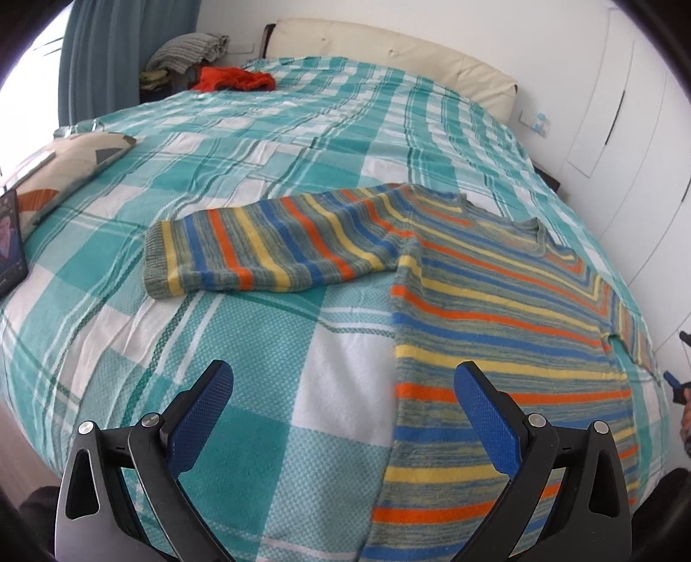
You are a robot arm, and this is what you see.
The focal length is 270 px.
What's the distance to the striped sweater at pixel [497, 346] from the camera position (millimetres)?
The striped sweater at pixel [497, 346] sits about 190 mm away.
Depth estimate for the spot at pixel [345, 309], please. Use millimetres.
199 mm.
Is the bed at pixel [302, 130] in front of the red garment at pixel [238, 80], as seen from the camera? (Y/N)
Y
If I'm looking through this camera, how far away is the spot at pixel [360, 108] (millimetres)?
Maybe 879 mm.
